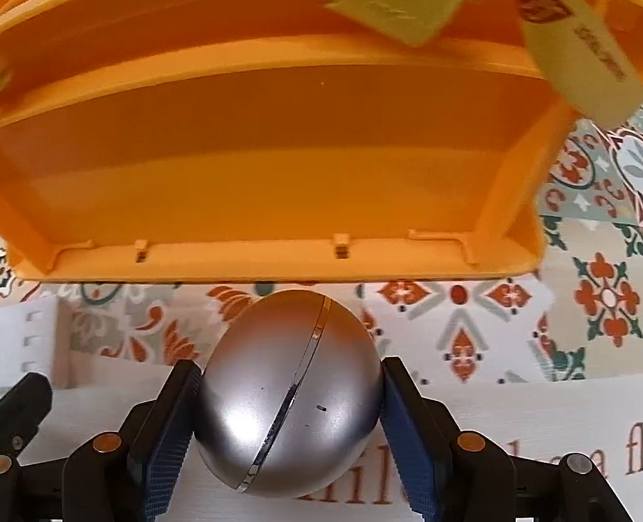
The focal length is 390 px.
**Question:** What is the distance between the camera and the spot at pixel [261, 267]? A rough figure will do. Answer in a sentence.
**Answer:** The camera sees the spot at pixel [261, 267] at a depth of 170 millimetres.

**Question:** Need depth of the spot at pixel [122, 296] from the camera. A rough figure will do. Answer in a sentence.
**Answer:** Relative to the camera, the spot at pixel [122, 296] sits at a depth of 182 millimetres.

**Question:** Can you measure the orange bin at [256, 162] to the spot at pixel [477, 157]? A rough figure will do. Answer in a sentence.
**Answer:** From the orange bin at [256, 162] to the spot at pixel [477, 157] it is 77 millimetres.

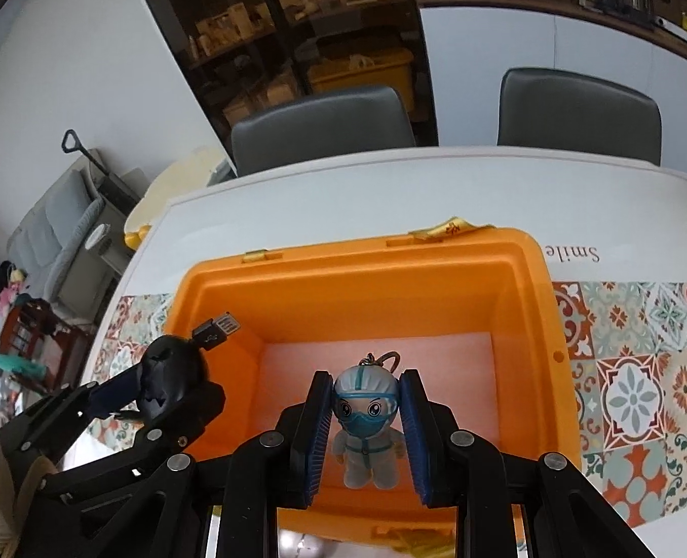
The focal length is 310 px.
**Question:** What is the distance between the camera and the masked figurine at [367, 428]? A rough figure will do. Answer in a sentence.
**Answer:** The camera sees the masked figurine at [367, 428] at a depth of 107 millimetres.

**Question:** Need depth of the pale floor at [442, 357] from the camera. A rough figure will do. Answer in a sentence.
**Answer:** Relative to the camera, the pale floor at [442, 357] sits at a depth of 289 millimetres.

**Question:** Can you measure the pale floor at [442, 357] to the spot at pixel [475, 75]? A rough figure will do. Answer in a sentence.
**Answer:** From the pale floor at [442, 357] to the spot at pixel [475, 75] it is 862 millimetres.

